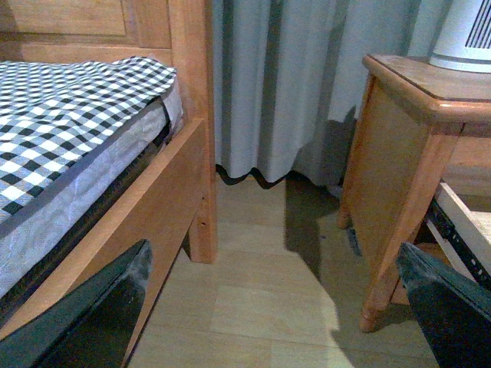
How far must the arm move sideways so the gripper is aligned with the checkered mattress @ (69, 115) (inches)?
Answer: Left 6.9 in
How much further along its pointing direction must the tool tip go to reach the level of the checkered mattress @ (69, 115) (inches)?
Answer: 8.1 in
